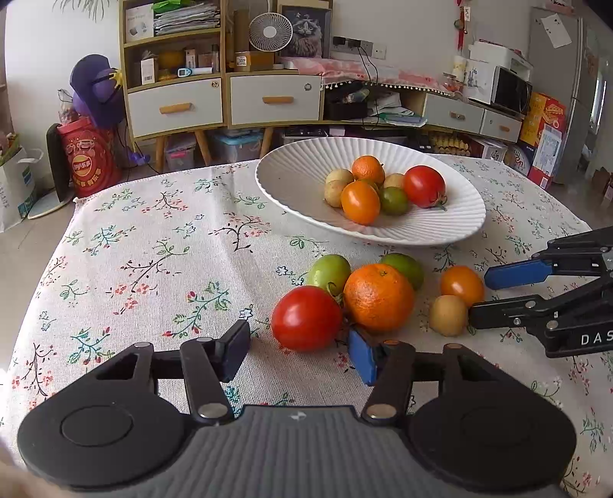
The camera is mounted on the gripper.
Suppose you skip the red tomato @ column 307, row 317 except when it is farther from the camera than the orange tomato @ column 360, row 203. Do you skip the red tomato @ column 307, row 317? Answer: Yes
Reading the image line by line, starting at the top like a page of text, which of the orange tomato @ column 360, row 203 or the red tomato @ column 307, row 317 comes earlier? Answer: The orange tomato
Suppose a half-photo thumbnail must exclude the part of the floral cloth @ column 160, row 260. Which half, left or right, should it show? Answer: Right
